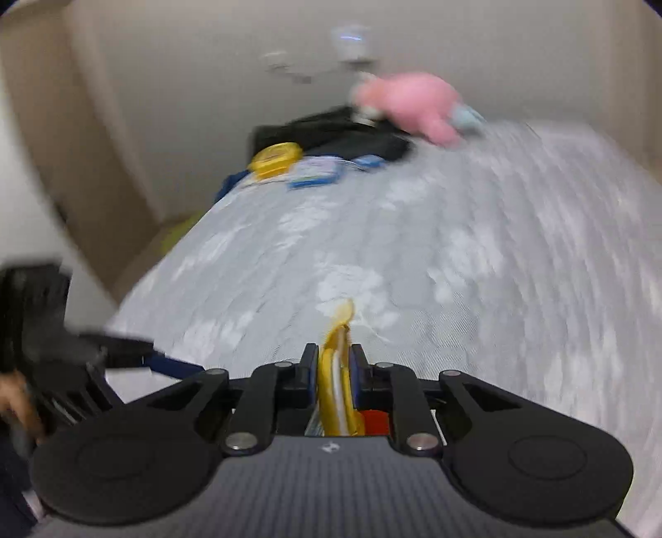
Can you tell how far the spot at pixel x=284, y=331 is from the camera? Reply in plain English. Maybe 51.0cm.
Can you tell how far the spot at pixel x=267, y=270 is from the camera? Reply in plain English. Maybe 64.9cm.
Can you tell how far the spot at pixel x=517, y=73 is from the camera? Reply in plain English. Maybe 88.4cm.
